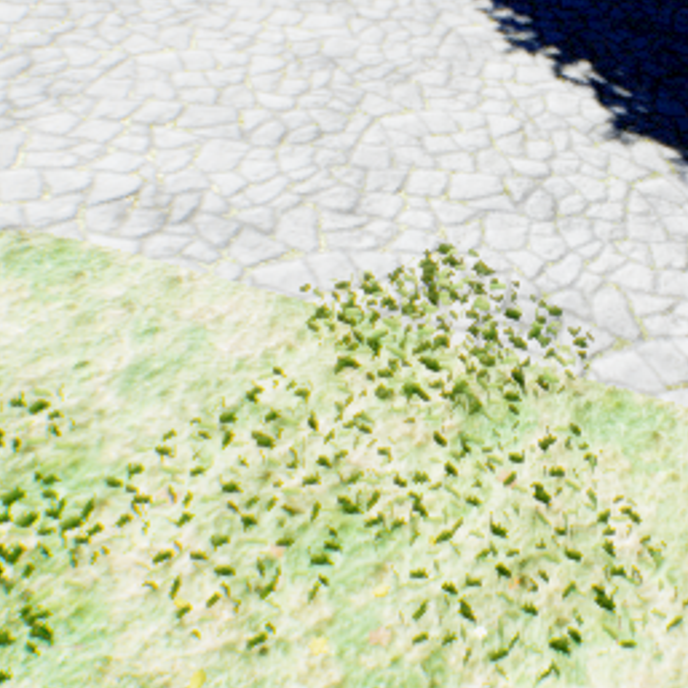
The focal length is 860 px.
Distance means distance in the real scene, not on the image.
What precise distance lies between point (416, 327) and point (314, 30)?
490 centimetres

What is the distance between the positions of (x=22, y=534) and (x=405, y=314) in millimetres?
2555

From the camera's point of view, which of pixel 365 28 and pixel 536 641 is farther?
pixel 365 28

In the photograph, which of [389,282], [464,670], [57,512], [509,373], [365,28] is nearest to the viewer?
[464,670]

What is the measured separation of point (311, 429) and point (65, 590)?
1.44m

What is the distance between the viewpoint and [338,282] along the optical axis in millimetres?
6289

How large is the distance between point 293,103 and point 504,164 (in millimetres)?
2132

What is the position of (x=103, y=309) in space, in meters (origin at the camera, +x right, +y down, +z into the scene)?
(-1.49, -0.28, 6.13)

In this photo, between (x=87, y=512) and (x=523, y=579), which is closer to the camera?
(x=523, y=579)

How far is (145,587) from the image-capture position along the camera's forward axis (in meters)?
4.69

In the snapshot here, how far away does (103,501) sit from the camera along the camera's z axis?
505cm

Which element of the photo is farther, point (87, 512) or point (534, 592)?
point (87, 512)

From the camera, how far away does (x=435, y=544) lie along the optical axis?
4.80 m

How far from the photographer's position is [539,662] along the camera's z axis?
4331 mm

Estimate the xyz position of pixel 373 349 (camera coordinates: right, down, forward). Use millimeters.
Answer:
(226, 12, 5833)

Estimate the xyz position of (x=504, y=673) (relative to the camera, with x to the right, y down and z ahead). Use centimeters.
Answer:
(79, 153, 424)

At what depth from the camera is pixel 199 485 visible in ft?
16.8

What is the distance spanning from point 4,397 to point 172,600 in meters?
1.72

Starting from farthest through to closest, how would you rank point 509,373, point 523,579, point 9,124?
point 9,124
point 509,373
point 523,579

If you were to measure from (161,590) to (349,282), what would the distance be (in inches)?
96.0

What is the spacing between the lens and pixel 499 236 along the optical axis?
22.3ft

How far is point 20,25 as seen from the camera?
29.8 ft

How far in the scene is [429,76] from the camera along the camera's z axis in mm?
8829
